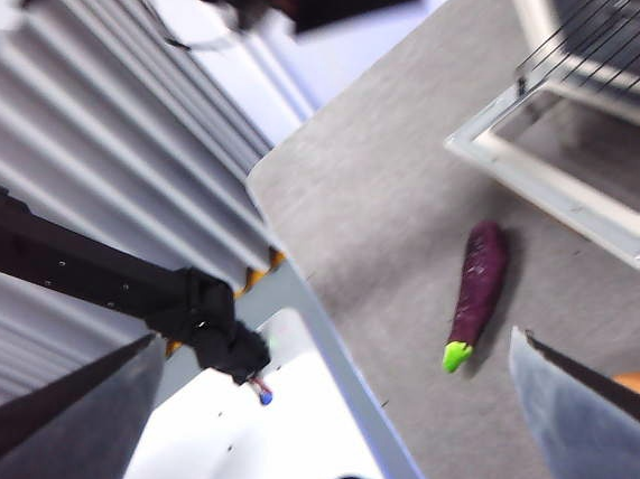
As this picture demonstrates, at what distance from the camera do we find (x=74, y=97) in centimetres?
138.1

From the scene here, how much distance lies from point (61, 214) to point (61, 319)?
0.372 metres

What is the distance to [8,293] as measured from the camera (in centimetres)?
155.0

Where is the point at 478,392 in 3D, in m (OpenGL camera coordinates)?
(0.148, -0.144, -0.466)

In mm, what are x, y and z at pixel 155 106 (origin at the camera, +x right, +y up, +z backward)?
(-461, 373, -1454)

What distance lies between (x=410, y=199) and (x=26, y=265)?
1.417 ft

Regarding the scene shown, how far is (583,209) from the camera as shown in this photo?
0.465 metres

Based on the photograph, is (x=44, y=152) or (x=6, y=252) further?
(x=44, y=152)

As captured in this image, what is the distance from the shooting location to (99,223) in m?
1.565

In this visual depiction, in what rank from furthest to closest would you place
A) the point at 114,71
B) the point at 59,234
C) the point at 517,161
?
the point at 114,71, the point at 517,161, the point at 59,234

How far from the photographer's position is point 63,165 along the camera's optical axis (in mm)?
1460

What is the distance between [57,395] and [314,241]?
24.48 inches

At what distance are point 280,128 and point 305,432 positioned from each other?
1.182 m

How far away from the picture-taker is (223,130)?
152.3cm

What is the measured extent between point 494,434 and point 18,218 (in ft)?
1.447

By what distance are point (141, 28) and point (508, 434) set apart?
4.232ft

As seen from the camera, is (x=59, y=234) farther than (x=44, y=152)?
No

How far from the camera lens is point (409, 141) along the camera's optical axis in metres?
0.725

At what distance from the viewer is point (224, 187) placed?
165.7cm

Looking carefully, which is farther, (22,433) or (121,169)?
(121,169)

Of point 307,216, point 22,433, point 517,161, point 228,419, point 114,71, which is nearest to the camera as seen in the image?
point 22,433

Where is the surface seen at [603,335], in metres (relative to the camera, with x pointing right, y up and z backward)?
(0.249, -0.084, -0.434)

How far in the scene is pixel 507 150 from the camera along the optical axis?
0.560 m
